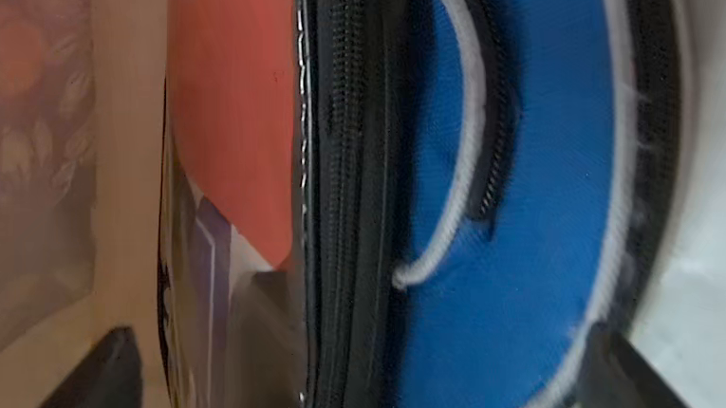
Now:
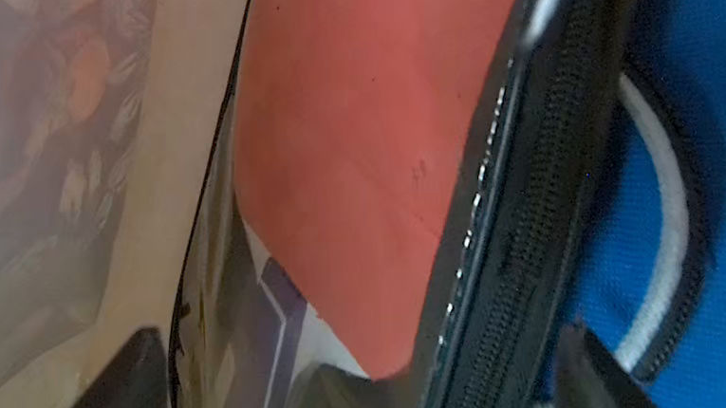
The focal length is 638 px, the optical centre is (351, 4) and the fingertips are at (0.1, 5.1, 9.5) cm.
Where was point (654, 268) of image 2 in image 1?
[462, 115]
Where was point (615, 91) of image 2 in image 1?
out of view
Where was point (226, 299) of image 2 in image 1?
[179, 248]
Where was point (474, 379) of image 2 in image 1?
[331, 233]
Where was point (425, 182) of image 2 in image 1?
[280, 84]
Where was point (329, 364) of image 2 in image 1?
[249, 271]
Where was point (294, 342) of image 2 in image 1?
[226, 263]
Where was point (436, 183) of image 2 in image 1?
[285, 81]
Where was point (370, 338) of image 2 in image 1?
[267, 234]
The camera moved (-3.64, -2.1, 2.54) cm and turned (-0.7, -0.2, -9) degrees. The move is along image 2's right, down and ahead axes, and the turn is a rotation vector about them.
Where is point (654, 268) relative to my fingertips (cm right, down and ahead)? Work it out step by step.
Match in image 1: (462, 115)
Lens distortion: small
Corrected for the turn = (462, 115) rotated by (0.7, 0.2, 9) degrees = (446, 123)
Parallax in x = 446 - 654 = -208 px
Pixels from centre = 446 - 351 = 95 px
Depth = (focal length * move right - pixels from centre * move ahead) / parallax = (638 * (-3.64) - 95 * 2.54) / (-208) = (-2322.32 - 241.3) / (-208) = -2563.62 / (-208) = 12.3 cm
Right of the camera ~ 5.8 cm
Down from the camera ~ 4.8 cm
Offset = (right, down, depth) - fingertips = (5.8, 4.8, 12.3) - (0.1, 5.1, 9.5) = (5.7, -0.3, 2.8) cm
Between the fingers? no
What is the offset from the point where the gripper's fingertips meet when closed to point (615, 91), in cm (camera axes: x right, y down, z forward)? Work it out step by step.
Match in image 1: out of view, so can't triangulate
Depth ~ 12.1 cm
Right of the camera ~ 5.0 cm
Down from the camera ~ 1.5 cm
Offset = (right, down, depth) - fingertips = (5.0, 1.5, 12.1) - (0.1, 5.1, 9.5) = (4.9, -3.6, 2.6) cm
Between the fingers? no
